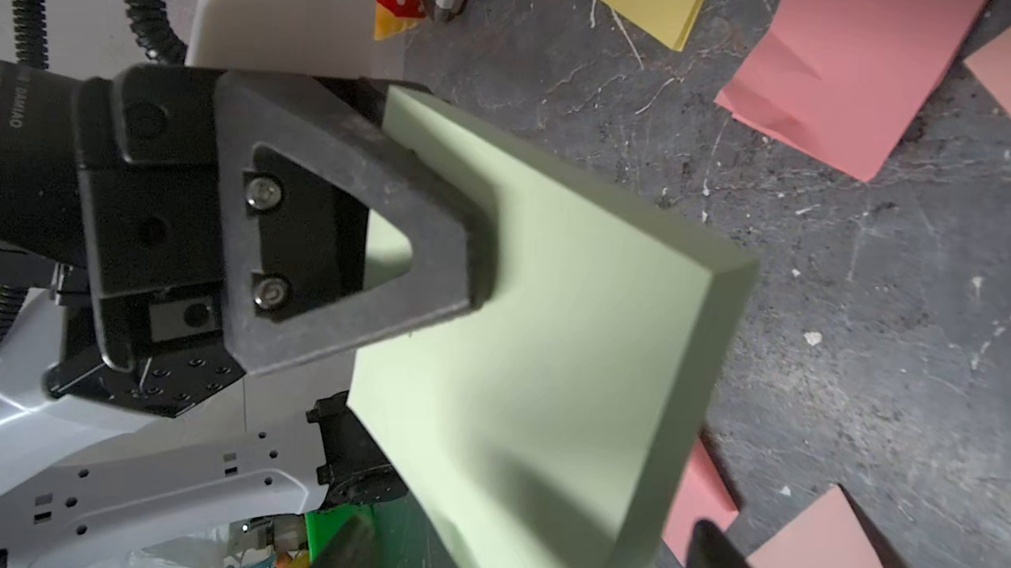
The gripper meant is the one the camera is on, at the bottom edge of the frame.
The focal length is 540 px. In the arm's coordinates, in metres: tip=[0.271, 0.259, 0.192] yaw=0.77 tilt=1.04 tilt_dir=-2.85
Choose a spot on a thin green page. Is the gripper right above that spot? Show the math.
Thin green page: pixel (534, 408)
Going straight down, the gripper lands at: (538, 542)
Offset right in the picture ≈ 0.002 m
Offset up in the picture ≈ 0.024 m
Picture right, in the arm's axes = (cos(yaw), sin(yaw)) = (cos(0.77), sin(0.77)) = (0.718, 0.696)
Picture up, in the arm's axes = (-sin(yaw), cos(yaw)) = (-0.696, 0.718)
Move = offset right × picture right + offset up × picture up = 0.002 × (0.718, 0.696) + 0.024 × (-0.696, 0.718) = (-0.015, 0.019) m
Goal = tip + move = (0.271, 0.259) + (-0.015, 0.019) = (0.256, 0.278) m
Length of the move = √((-0.015)² + 0.019²) = 0.024 m
Lined up (within 0.02 m)? 0.024 ≥ 0.02, so no
